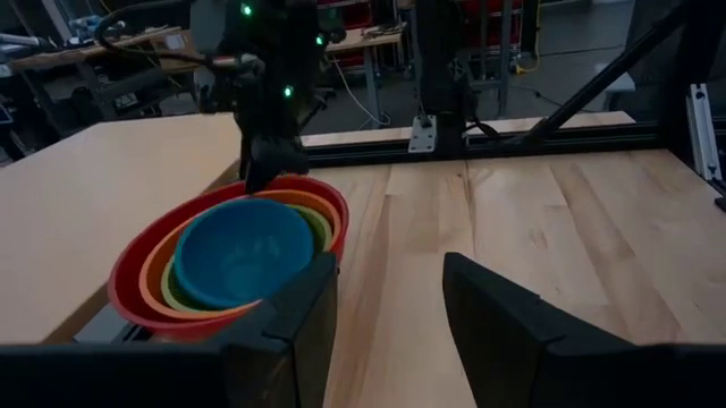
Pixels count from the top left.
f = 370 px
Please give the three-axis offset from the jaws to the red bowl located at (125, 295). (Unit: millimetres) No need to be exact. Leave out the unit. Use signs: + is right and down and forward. -249, 149, 212
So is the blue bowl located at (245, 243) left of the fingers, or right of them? left
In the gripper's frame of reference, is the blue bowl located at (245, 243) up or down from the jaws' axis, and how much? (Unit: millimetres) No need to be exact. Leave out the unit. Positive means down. 143
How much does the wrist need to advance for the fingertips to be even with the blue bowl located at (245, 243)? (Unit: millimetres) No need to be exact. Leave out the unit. 319
